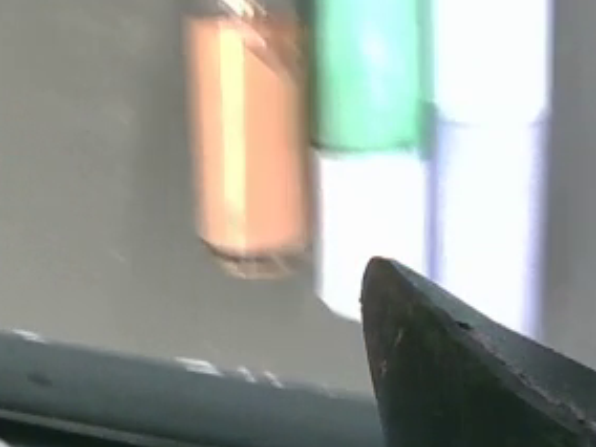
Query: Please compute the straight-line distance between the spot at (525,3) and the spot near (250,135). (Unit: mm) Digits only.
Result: 78
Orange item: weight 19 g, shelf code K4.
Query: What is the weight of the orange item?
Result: The orange item weighs 19 g.
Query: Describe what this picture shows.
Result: A blurry close-up shows a shiny orange cylinder, a green-and-white object and a pale white-lavender object side by side on a grey surface, with a dark pointed gripper finger in front.
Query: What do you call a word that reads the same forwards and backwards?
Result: A palindrome
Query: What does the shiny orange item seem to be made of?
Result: Metal or glossy plastic
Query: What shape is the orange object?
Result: A cylinder
